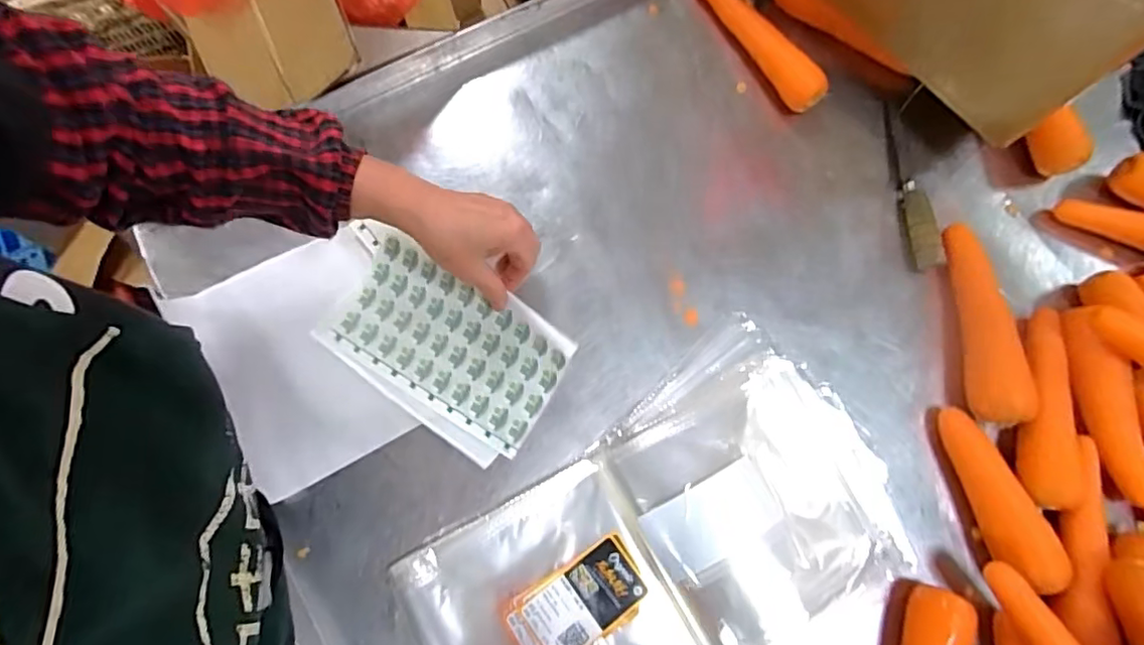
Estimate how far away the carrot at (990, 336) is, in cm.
57.5
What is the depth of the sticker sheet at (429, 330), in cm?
53.3
